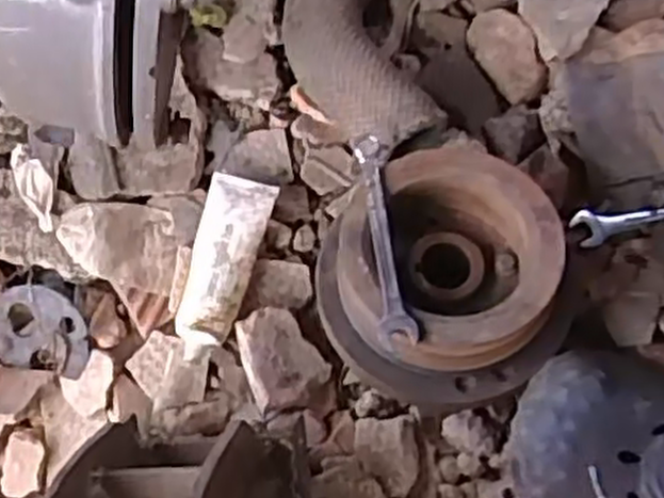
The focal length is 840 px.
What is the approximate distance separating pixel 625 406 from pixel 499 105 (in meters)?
0.238

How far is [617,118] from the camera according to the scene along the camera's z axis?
0.609 meters

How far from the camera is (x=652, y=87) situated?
61.7 centimetres

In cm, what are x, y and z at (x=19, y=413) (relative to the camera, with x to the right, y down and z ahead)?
(-20.1, 10.6, 52.8)

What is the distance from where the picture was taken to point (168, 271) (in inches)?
22.38

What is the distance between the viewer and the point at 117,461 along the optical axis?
1.493 feet

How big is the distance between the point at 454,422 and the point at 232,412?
0.144m

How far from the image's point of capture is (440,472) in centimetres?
55.3

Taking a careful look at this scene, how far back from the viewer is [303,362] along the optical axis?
55.1 centimetres

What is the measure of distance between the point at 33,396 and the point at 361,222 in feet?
0.786

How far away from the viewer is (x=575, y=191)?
595 millimetres

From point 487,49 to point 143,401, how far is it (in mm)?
347

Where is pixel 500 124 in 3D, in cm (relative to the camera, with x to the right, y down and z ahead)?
(11.7, -8.8, 60.8)

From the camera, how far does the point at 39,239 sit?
1.826ft

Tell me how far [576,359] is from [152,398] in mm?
264

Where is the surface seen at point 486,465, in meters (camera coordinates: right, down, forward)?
(0.097, 0.138, 0.553)

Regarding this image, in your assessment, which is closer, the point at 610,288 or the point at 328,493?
the point at 328,493

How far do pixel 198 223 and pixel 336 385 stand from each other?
143 millimetres

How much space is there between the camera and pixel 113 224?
0.563 metres
